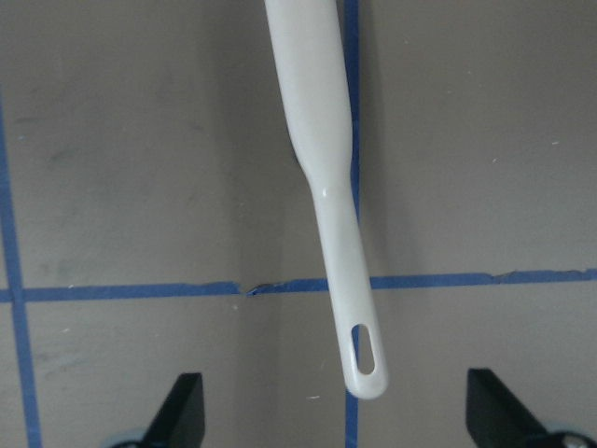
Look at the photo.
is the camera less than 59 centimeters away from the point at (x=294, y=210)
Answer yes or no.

yes

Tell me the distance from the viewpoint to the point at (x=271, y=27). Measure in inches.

10 inches

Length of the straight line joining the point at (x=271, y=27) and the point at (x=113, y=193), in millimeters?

154 millimeters

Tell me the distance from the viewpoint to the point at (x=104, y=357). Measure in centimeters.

31 centimeters

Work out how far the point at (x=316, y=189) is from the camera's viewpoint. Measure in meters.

0.25 meters

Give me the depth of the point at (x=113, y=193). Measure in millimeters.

296 millimeters

